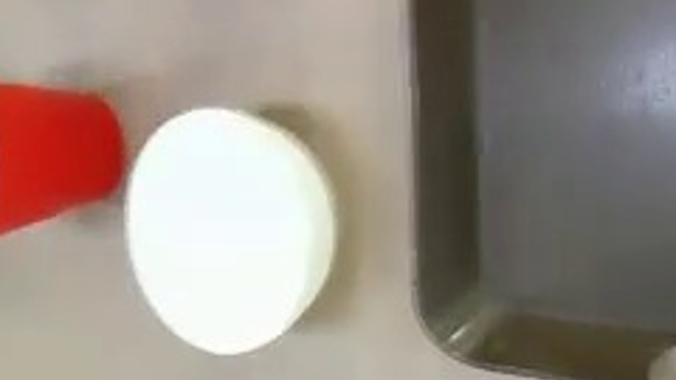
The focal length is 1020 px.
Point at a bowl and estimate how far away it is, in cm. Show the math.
Pixel: (229, 229)
Opposite edges: (230, 108), (230, 353)
Apparent size = 353 - 108 = 245 px
Actual size ≈ 11.3 cm
Distance = focal length * actual size / apparent size = 1020 * 11.3 / 245 = 47.0 cm
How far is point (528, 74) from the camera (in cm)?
40.4
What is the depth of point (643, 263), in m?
0.386
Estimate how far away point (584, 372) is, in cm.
38.8
